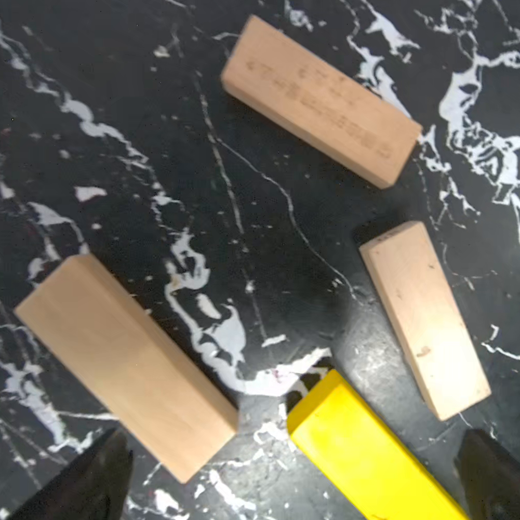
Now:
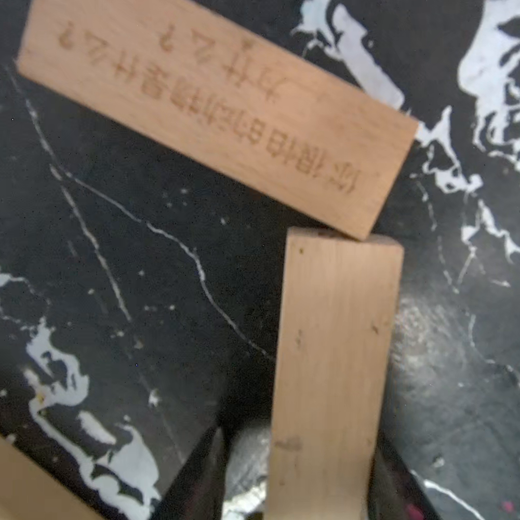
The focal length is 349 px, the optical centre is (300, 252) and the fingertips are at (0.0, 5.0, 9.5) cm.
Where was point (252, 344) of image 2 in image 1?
[316, 254]
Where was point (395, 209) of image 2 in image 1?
[405, 177]
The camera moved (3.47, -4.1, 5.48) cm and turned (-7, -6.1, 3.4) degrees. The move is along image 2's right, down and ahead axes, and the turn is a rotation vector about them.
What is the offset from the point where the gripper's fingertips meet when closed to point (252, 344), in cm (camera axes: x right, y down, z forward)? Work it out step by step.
Same point in image 1: (316, 254)
Lens distortion: small
Without the rotation = (316, 254) rotated by (7, 6.1, -3.4) degrees = (353, 209)
Parallax in y = 209 − 344 = -135 px
Pixels from centre = 209 − 252 = -43 px
Depth = (focal length × move down − pixels from centre × move ahead) / parallax = (349 × (-4.1) − (-43) × 5.48) / (-135) = (-1430.9 − (-235.64)) / (-135) = -1195.26 / (-135) = 8.9 cm
Right of the camera = (x − centre x) × depth / focal length = (252 − 300) × 8.9 / 349 = -1.2 cm
Down from the camera = (y − centre y) × depth / focal length = (344 − 252) × 8.9 / 349 = 2.3 cm
From the fingertips = (right, down, depth) − fingertips = (-1.2, 2.3, 8.9) − (0.0, 5.0, 9.5) = (-1.2, -2.7, -0.6) cm
If I closed now, would that point be between the fingertips? no
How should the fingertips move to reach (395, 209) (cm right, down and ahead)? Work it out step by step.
Same point in image 1: (405, 177)
Lens distortion: small
Without the rotation = (405, 177) rotated by (7, 6.1, -3.4) degrees = (445, 119)
Parallax in y = 119 − 209 = -90 px
Pixels from centre = 119 − 252 = -133 px
Depth = (focal length × move down − pixels from centre × move ahead) / parallax = (349 × (-4.1) − (-133) × 5.48) / (-90) = (-1430.9 − (-728.84)) / (-90) = -702.06 / (-90) = 7.8 cm
Right of the camera = (x − centre x) × depth / focal length = (395 − 300) × 7.8 / 349 = 2.1 cm
Down from the camera = (y − centre y) × depth / focal length = (209 − 252) × 7.8 / 349 = -1.0 cm
From the fingertips = (right, down, depth) − fingertips = (2.1, -1.0, 7.8) − (0.0, 5.0, 9.5) = (2.1, -6.0, -1.7) cm
If I closed now, would that point be between the fingertips? no
